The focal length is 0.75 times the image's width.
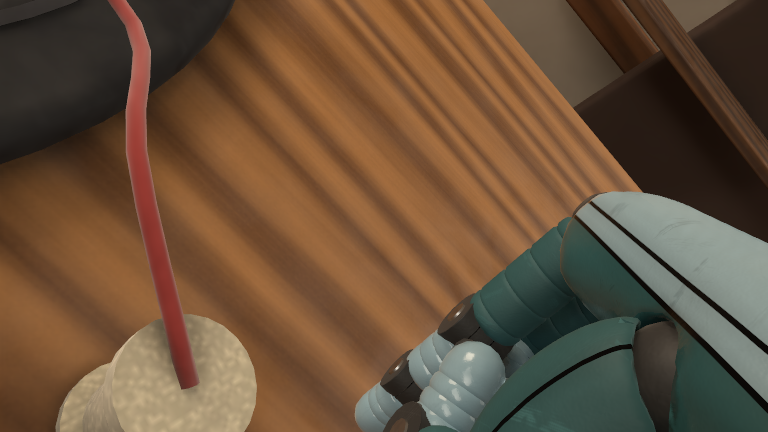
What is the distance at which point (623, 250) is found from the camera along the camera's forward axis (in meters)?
0.093

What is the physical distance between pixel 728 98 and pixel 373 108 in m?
1.071

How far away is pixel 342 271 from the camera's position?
308 millimetres

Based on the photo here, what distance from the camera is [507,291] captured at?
0.407 ft

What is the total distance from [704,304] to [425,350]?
0.073 m

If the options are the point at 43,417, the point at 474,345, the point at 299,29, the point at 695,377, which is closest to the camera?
the point at 695,377

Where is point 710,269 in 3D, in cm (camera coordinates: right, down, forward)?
(4.3, 0.7, 7.6)

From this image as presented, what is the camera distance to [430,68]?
471 mm

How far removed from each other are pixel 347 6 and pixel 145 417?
346 millimetres

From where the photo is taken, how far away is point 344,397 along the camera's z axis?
27.3cm

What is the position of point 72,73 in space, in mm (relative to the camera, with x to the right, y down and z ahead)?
(-122, -56, 226)

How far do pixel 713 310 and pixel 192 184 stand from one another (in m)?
0.240

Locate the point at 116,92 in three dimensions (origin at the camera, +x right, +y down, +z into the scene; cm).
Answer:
(-11.1, -5.1, 23.9)

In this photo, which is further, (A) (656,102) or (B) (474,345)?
(A) (656,102)

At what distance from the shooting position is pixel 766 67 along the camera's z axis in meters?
1.213

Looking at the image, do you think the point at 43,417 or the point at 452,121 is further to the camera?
the point at 452,121

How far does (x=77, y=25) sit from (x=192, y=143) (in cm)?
7.0

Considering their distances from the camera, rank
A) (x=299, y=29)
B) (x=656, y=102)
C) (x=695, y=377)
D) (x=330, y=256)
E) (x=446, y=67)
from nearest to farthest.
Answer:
(x=695, y=377)
(x=330, y=256)
(x=299, y=29)
(x=446, y=67)
(x=656, y=102)

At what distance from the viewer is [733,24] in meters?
1.190

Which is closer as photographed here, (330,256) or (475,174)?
(330,256)

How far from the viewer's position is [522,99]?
0.564 meters

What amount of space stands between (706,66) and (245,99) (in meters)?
1.155

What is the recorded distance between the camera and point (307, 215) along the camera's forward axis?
1.015ft
